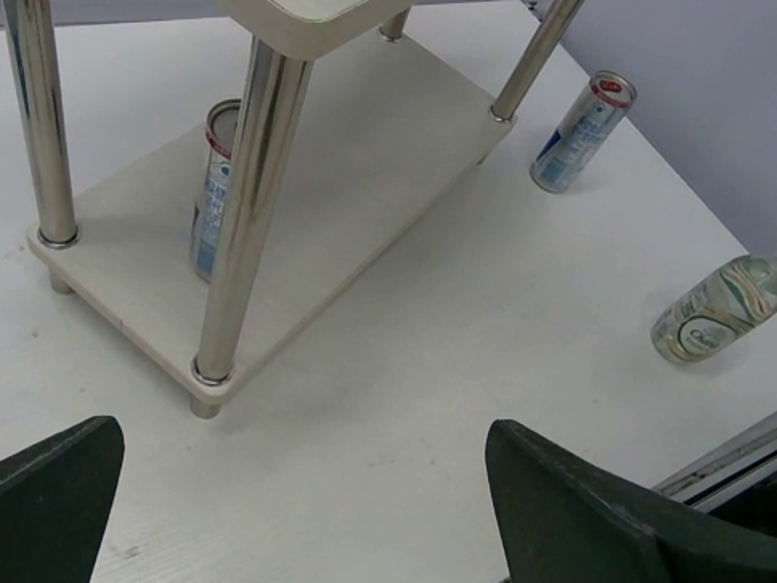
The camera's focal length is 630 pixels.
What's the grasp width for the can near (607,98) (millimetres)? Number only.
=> 49
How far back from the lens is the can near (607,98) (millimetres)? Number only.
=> 640
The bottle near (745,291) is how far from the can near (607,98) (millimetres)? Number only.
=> 238
